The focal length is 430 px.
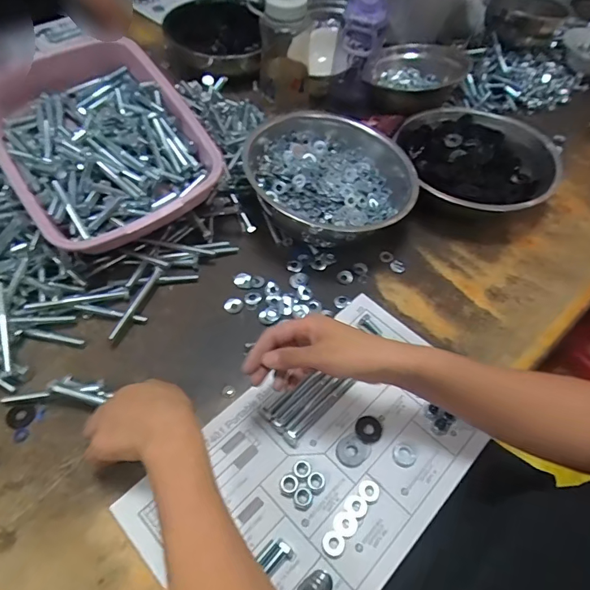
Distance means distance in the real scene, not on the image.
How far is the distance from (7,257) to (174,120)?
285 millimetres

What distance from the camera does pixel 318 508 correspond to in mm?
424

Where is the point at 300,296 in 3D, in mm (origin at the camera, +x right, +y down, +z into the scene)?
(7, 3, 582)

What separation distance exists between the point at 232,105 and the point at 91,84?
0.227 m

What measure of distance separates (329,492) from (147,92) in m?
0.587

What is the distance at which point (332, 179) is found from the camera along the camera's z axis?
0.669m

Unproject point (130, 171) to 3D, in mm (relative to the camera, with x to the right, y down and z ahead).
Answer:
(-217, -163, 563)

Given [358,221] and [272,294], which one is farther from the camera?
[358,221]

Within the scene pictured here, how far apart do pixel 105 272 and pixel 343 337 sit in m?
0.360

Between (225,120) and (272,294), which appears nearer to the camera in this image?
(272,294)

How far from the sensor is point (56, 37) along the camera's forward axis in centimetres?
95.4

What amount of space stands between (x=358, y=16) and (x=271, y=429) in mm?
600

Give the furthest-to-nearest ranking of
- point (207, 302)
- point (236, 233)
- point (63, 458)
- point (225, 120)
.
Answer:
point (225, 120)
point (236, 233)
point (207, 302)
point (63, 458)

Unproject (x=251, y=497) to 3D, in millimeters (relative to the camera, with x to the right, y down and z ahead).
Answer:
(-43, 203, 429)

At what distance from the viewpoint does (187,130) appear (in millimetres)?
597

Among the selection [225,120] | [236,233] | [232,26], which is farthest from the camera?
[232,26]

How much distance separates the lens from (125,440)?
1.220 ft

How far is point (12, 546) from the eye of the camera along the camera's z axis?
0.398 meters

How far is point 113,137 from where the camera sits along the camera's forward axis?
571 millimetres

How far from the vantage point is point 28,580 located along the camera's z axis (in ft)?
1.256

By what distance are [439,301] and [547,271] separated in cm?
18.3

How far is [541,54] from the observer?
939mm

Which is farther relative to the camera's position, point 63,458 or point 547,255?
point 547,255
